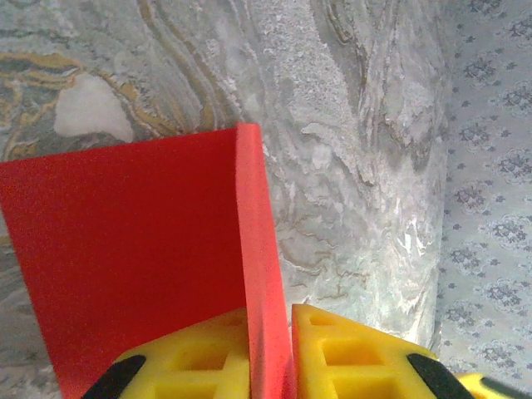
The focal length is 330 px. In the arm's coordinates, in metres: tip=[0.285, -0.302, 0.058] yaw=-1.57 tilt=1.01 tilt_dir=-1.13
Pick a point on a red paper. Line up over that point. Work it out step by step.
Red paper: at (137, 247)
Spot straight below the gripper: (178, 292)
Offset right in the picture ≈ -0.015 m
Offset up in the picture ≈ 0.019 m
Picture right, in the arm's axes = (cos(yaw), sin(yaw)) = (cos(-1.57), sin(-1.57)) = (0.001, -1.000)
Picture up, in the arm's axes = (-sin(yaw), cos(yaw)) = (1.000, 0.001)
Move = offset right · picture right + offset up · picture up = -0.015 · (0.001, -1.000) + 0.019 · (1.000, 0.001) = (0.019, 0.015) m
Target = tip + move = (0.285, -0.302) + (0.019, 0.015) = (0.304, -0.287) m
Length of the move = √(0.019² + 0.015²) = 0.024 m
Lined up already (within 0.02 m)? 0.024 ≥ 0.02, so no
